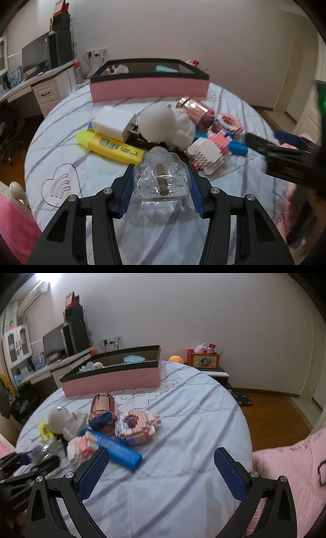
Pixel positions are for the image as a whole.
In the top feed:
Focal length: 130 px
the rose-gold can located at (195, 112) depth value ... 17.9 cm
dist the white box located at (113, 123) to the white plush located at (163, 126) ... 6.2 cm
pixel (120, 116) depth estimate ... 15.6 cm
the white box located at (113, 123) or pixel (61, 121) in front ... the white box located at (113, 123)
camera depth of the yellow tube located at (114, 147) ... 14.2 cm
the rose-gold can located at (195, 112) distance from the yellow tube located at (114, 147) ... 12.3 cm
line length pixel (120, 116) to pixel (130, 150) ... 4.7 cm
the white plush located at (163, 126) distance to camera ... 13.5 cm
